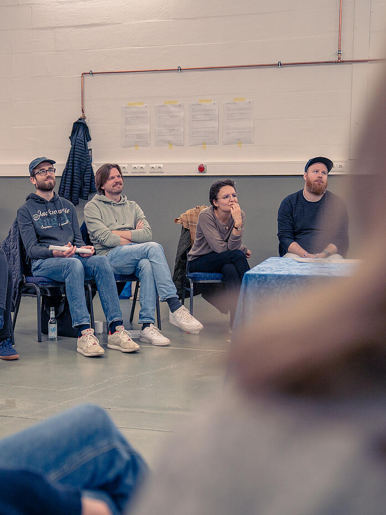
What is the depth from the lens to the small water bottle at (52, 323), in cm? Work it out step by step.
Opposite edges: (52, 306), (52, 340)
True size across the view ≈ 23.1 cm
Size in pixels = 340 - 306 = 34 px
Focal length ≈ 610 px
Distance from the camera = focal length × true size / size in pixels = 610 × 23.1 / 34 = 414.4 cm
